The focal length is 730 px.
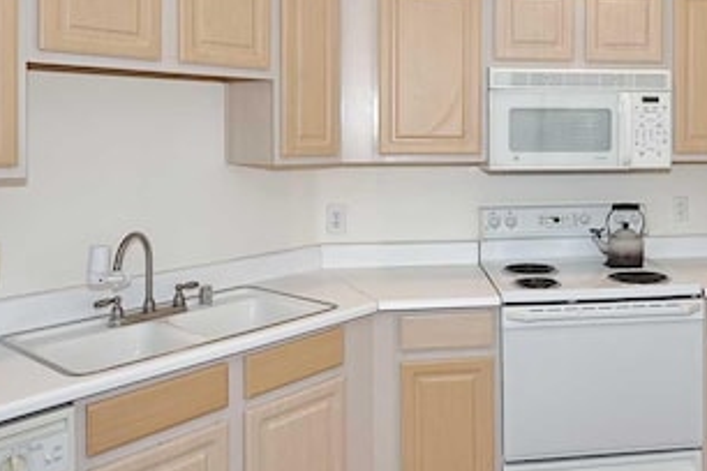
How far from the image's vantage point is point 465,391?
2658 mm

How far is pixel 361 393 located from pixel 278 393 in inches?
14.6

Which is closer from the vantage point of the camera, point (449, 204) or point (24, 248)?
point (24, 248)

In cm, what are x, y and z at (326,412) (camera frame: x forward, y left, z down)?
(251, 7, 56)

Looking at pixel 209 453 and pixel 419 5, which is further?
pixel 419 5

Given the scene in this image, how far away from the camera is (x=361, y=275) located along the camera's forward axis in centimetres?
305

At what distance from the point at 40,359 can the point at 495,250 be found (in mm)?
1791

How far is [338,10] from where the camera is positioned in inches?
109

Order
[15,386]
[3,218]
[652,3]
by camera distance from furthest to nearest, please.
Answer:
[652,3], [3,218], [15,386]

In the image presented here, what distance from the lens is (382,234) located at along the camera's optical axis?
126 inches

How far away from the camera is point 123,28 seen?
7.16 feet

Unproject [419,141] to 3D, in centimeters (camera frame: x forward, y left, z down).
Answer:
(285, -26, -37)

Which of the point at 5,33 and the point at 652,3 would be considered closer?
the point at 5,33

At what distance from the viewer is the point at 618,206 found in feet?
10.2

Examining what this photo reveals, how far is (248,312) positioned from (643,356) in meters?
1.43

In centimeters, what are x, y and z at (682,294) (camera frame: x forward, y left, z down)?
(257, -121, 22)

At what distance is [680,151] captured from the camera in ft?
9.26

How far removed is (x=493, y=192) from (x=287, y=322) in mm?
1220

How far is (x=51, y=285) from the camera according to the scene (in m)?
2.44

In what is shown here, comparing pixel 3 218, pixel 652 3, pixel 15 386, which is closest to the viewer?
pixel 15 386

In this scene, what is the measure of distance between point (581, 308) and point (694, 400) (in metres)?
0.57

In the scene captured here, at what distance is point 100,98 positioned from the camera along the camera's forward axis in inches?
98.3

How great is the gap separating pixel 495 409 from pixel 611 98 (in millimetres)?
1273
